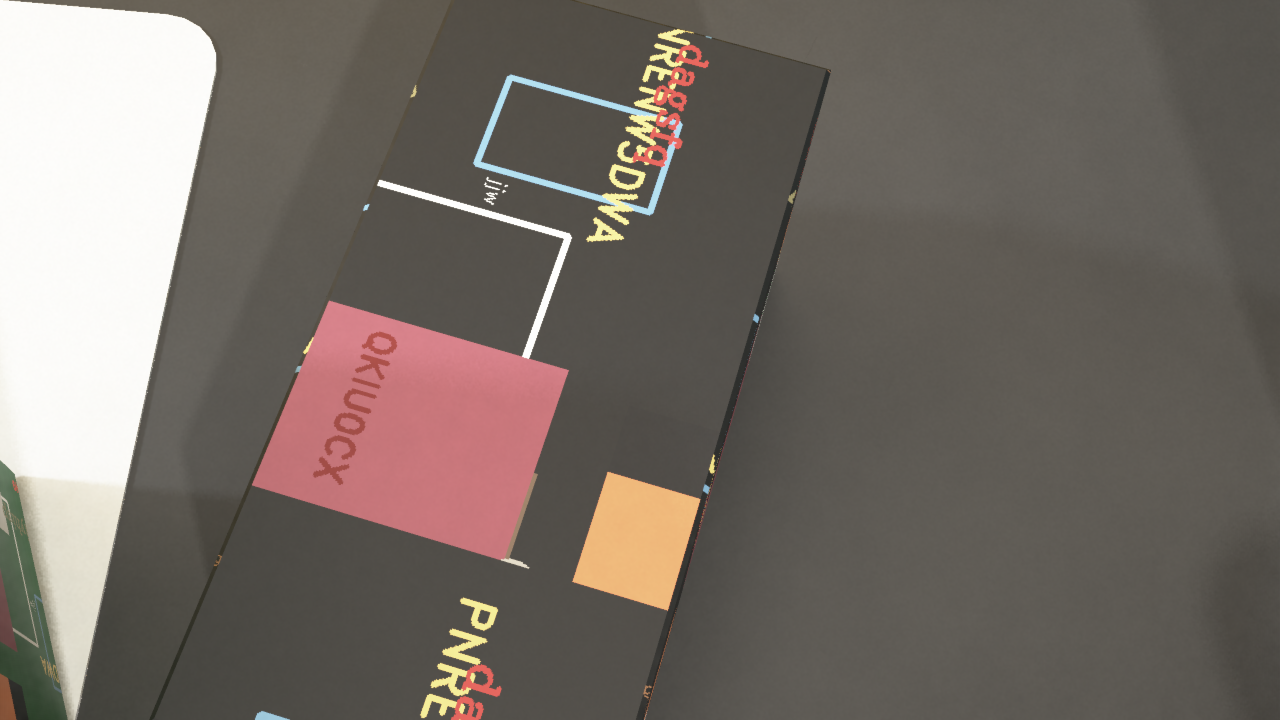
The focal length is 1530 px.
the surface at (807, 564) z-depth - 291 mm
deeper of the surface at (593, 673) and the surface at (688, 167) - the surface at (688, 167)
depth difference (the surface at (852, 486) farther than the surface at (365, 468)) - 80 mm
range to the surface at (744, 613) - 286 mm
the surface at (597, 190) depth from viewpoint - 236 mm
